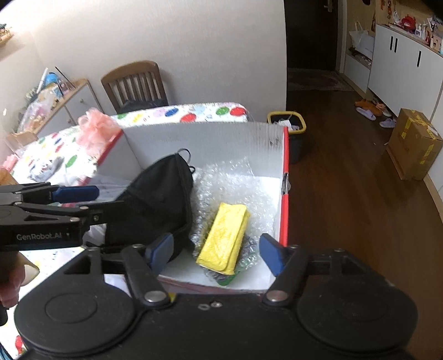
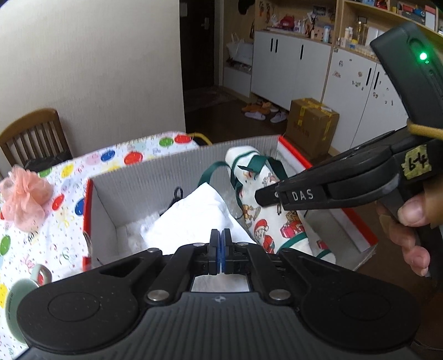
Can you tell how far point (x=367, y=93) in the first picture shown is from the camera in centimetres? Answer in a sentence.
The distance from the camera to point (x=367, y=93) in the first picture shown is 170.0 cm.
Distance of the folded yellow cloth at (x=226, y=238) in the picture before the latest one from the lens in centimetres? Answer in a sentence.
The folded yellow cloth at (x=226, y=238) in the picture before the latest one appears at a camera distance of 23.1 cm.
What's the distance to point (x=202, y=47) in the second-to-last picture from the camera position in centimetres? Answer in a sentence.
Relative to the camera, point (x=202, y=47) in the second-to-last picture sits at a depth of 96.4 cm.
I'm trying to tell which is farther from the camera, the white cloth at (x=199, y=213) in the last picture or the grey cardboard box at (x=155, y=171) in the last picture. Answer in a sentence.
Looking at the white cloth at (x=199, y=213) in the last picture and the grey cardboard box at (x=155, y=171) in the last picture, the one further back is the grey cardboard box.
